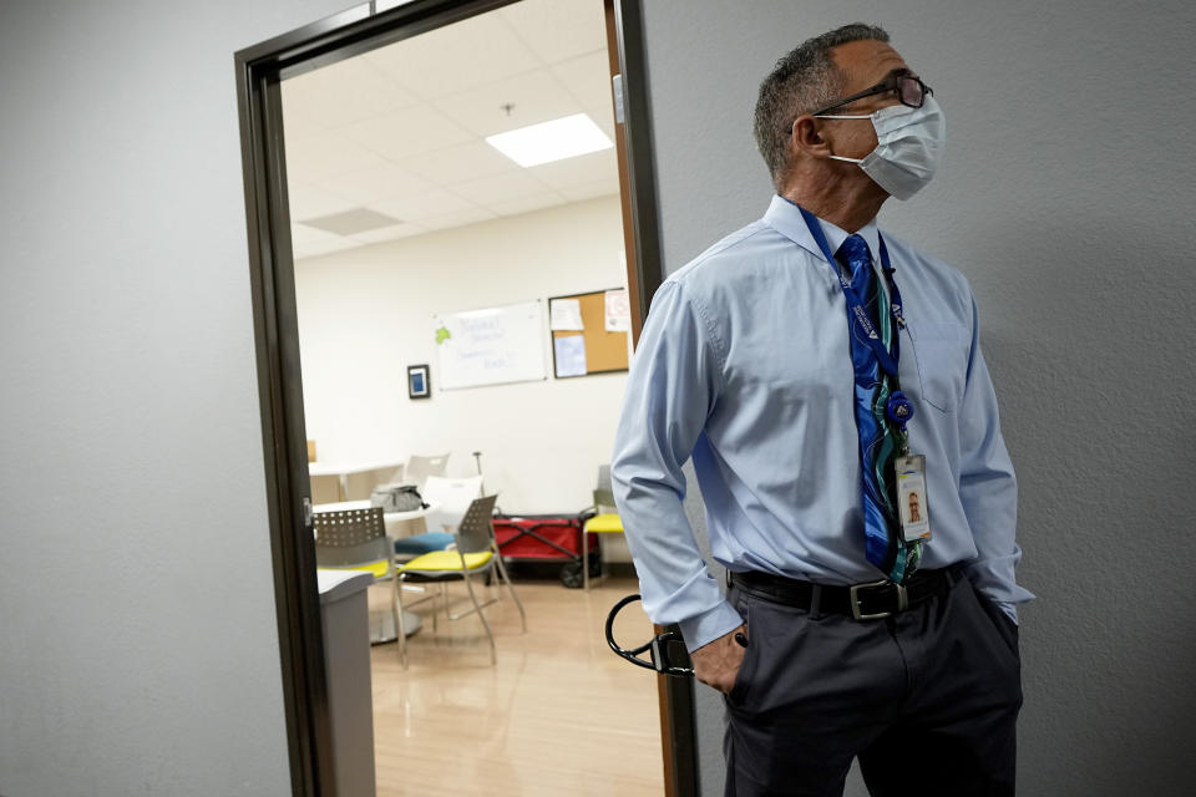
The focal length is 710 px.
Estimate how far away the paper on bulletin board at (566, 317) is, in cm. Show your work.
Opposite edges: (549, 315), (581, 315)
Physical size: about 25.7 cm
Apparent size = 581 - 549 = 32 px
Distance from the camera = focal length * physical size / apparent size = 710 * 25.7 / 32 = 570.2 cm
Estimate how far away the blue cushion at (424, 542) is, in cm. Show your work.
Opposite edges: (395, 550), (454, 537)
Physical size: about 38.1 cm
Apparent size = sqrt((454 - 395)^2 + (550 - 537)^2) = 60 px
Distance from the camera = focal length * physical size / apparent size = 710 * 38.1 / 60 = 450.9 cm
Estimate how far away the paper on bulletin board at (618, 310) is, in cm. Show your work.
Opposite edges: (617, 289), (617, 332)
Physical size: about 32.7 cm
Apparent size = 332 - 289 = 43 px
Distance from the camera = focal length * physical size / apparent size = 710 * 32.7 / 43 = 539.9 cm
